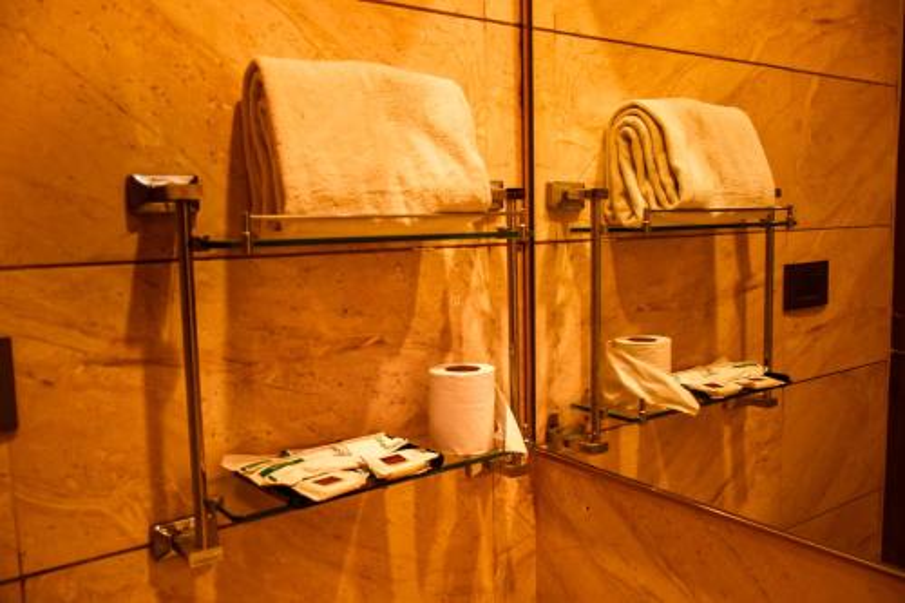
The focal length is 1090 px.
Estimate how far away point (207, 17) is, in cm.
107.0
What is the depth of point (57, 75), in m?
0.995
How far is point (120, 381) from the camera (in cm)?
104.1
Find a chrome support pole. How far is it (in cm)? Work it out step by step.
Location: (194, 390)
Endpoints: (183, 201), (205, 560)
Apparent size = √((205 - 183)² + (560 - 201)²) = 360 px
Physical size ≈ 33.5 cm
Depth = focal length · physical size / apparent size = 1090 · 33.5 / 360 = 101.4 cm
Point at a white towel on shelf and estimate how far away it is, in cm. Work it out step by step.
Location: (359, 140)
Endpoints: (243, 122), (482, 162)
Apparent size = √((482 - 243)² + (162 - 122)²) = 242 px
Physical size ≈ 23.6 cm
Depth = focal length · physical size / apparent size = 1090 · 23.6 / 242 = 106.3 cm
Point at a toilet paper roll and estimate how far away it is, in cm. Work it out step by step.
Location: (462, 408)
Endpoints: (462, 363), (462, 453)
Apparent size = 453 - 363 = 90 px
Physical size ≈ 9.7 cm
Depth = focal length · physical size / apparent size = 1090 · 9.7 / 90 = 117.5 cm
